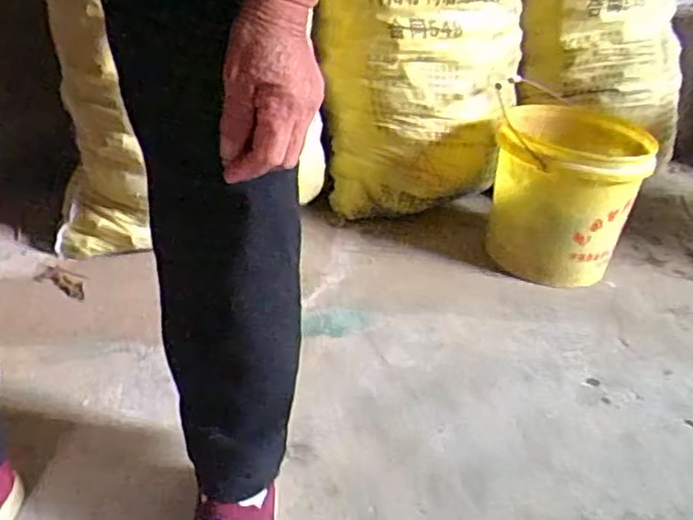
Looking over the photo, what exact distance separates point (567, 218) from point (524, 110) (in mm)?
291

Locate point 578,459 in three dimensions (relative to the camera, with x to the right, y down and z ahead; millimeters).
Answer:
(304, 261, 883)

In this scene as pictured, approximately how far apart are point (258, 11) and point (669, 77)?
130.4cm

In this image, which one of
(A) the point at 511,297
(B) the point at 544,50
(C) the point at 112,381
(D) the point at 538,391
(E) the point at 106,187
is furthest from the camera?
(B) the point at 544,50

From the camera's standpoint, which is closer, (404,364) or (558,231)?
(404,364)

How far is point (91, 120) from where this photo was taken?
1.054m

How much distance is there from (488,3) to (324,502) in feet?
3.059

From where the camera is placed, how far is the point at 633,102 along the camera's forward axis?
144.3 centimetres

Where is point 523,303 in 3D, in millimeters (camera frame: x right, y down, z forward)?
(324, 80, 1233)

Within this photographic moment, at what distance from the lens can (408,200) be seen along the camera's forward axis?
1376mm

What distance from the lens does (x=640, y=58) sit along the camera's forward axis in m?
1.439

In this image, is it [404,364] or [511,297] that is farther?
[511,297]

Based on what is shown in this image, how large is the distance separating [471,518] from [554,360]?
369 millimetres

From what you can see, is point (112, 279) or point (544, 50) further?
point (544, 50)

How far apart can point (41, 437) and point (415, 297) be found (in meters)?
0.616

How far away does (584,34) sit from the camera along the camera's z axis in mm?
1382

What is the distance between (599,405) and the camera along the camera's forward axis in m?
0.973

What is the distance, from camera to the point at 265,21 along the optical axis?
1.502 ft

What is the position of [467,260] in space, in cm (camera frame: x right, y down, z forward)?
(23.3, 0.1, 129.8)

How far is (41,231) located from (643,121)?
122.7 cm

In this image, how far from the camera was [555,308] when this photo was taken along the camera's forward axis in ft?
4.035

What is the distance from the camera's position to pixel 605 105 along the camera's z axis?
1402 mm

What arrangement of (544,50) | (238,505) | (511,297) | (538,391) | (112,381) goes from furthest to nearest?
(544,50) → (511,297) → (538,391) → (112,381) → (238,505)
